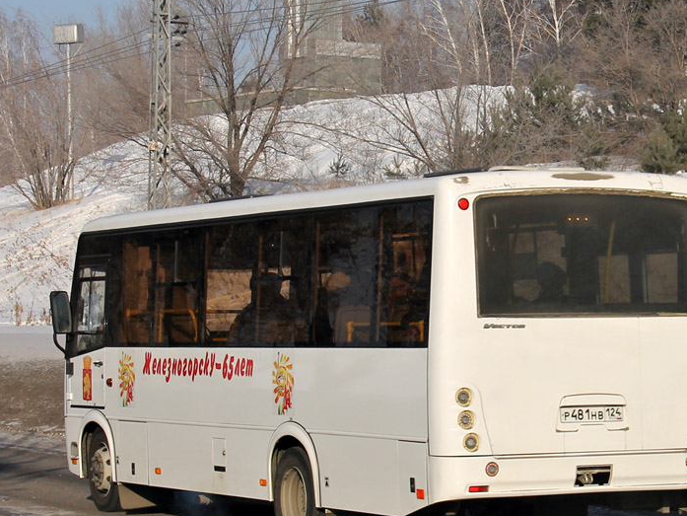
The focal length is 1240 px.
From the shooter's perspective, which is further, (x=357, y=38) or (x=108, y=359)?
(x=357, y=38)

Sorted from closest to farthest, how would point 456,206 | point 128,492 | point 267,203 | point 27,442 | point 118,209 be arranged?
point 456,206
point 267,203
point 128,492
point 27,442
point 118,209

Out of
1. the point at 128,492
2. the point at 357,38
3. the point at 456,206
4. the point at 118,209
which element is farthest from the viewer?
the point at 118,209

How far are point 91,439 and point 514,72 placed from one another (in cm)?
3068

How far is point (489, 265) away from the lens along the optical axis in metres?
9.23

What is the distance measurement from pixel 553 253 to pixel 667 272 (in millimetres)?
1056

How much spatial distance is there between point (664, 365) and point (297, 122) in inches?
1382

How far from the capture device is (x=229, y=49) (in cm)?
4498

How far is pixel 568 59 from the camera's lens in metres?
64.7

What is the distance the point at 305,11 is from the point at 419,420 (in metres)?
37.1

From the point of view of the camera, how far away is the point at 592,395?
9.32m

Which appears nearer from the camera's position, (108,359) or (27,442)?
(108,359)

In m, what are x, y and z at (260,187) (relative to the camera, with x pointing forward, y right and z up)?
(46.57, -3.08, 2.61)

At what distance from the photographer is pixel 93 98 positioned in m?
51.5

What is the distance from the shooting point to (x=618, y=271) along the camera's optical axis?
378 inches

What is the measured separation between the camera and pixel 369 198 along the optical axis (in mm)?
10107

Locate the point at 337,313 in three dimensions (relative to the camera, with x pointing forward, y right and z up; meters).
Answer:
(10.30, -0.05, -0.46)

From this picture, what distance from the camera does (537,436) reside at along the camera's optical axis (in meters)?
9.11

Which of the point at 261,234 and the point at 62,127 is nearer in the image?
the point at 261,234

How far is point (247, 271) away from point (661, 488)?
4.26 meters

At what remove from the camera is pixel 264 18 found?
45.1 m

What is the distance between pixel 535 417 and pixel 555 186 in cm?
180

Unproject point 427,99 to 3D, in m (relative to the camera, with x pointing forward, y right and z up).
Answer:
(38.29, 2.59, 4.89)
